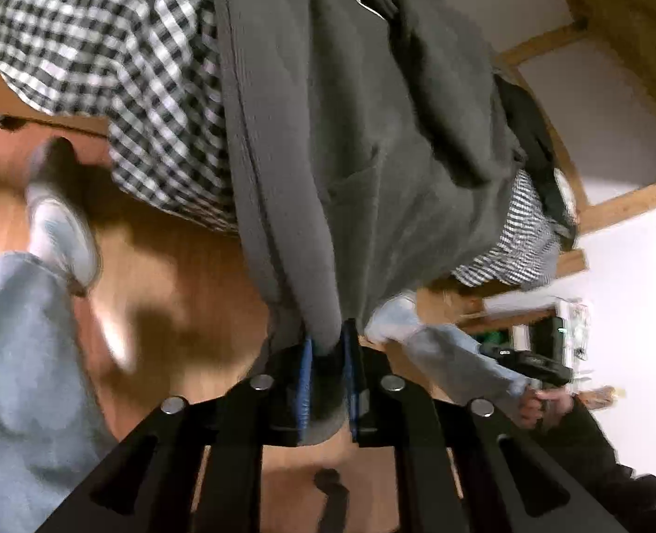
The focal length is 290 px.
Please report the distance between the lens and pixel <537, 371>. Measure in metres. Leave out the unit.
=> 0.361
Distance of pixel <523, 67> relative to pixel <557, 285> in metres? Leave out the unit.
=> 1.218
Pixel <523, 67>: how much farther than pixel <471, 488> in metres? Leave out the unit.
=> 0.986
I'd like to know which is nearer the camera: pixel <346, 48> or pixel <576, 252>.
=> pixel <346, 48>
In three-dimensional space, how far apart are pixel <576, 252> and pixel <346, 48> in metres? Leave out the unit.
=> 1.327
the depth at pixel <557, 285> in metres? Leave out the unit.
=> 0.975
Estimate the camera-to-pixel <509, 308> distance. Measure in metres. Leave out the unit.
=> 1.069
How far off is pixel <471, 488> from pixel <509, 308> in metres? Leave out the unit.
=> 1.282
